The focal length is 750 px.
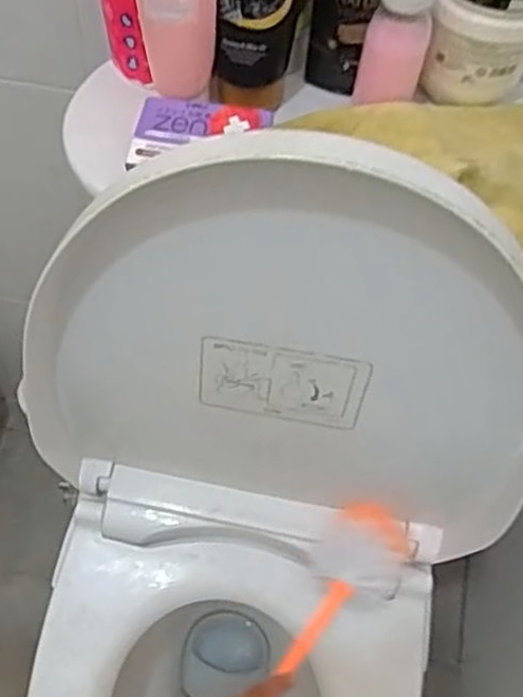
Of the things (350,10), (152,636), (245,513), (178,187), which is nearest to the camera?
(178,187)

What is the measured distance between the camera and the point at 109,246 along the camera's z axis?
1.527 ft

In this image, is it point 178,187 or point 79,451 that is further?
point 79,451

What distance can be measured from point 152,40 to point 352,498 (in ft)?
1.451

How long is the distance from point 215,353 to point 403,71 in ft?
0.736

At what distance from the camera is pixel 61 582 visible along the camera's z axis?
716 millimetres

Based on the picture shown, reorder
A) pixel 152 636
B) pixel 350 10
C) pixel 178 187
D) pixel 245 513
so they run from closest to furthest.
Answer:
1. pixel 178 187
2. pixel 350 10
3. pixel 245 513
4. pixel 152 636

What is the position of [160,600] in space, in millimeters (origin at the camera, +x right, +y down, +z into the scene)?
(-100, 250, 717)

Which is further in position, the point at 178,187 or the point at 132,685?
the point at 132,685

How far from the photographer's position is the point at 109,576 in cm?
72.1

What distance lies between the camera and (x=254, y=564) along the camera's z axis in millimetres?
729

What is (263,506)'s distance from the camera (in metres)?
0.714

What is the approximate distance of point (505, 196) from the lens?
1.653 feet

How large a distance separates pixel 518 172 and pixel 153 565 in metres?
0.475

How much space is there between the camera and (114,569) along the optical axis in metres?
0.724

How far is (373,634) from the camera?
2.334 ft

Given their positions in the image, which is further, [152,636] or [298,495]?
[152,636]

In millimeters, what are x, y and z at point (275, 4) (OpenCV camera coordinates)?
(6, -212, 489)

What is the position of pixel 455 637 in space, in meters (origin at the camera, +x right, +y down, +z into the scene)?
(0.279, 0.421, 1.099)

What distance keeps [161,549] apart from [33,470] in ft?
1.918

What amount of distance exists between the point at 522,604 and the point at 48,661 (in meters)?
0.694

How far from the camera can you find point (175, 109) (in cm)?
51.8

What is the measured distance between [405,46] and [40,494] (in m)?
0.953
